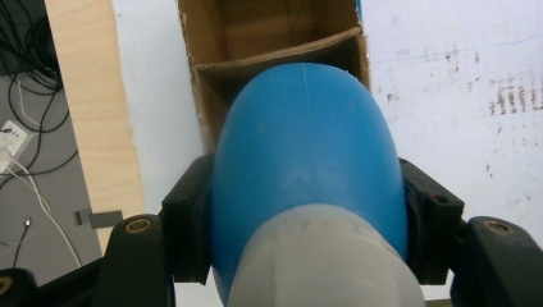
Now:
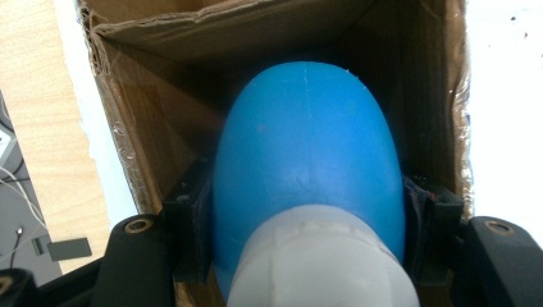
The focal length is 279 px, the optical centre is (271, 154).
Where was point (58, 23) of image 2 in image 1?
[115, 43]
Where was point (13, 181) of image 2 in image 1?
[25, 174]
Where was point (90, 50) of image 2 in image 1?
[190, 76]
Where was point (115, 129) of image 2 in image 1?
[199, 116]
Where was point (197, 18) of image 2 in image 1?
[244, 64]
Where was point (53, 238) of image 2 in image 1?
[93, 210]
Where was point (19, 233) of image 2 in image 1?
[27, 225]
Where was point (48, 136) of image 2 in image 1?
[98, 128]
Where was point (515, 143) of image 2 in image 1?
[451, 146]
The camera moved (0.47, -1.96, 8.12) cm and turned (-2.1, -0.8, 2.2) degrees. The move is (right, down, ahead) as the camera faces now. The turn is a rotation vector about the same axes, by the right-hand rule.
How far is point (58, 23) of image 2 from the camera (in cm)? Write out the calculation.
In image 1: (115, 43)
Lens distortion: small
Without the rotation = (115, 43) rotated by (2.1, 0.8, -2.2) degrees = (113, 38)
Parallax in x = 113 − 58 = 55 px
Pixels from centre = 113 − 271 = -158 px
Depth = (focal length × move right − pixels from centre × move ahead) ÷ parallax = (279 × 0.47 − (-158) × 8.12) ÷ 55 = (131.13 − (-1282.96)) ÷ 55 = 1414.09 ÷ 55 = 25.7 cm
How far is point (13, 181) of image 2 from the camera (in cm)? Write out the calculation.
In image 1: (25, 174)
Lens distortion: small
Without the rotation = (25, 174) rotated by (2.1, 0.8, -2.2) degrees = (33, 173)
Parallax in x = 33 − 13 = 20 px
Pixels from centre = 33 − 271 = -238 px
Depth = (focal length × move right − pixels from centre × move ahead) ÷ parallax = (279 × 0.47 − (-238) × 8.12) ÷ 20 = (131.13 − (-1932.56)) ÷ 20 = 2063.69 ÷ 20 = 103.2 cm
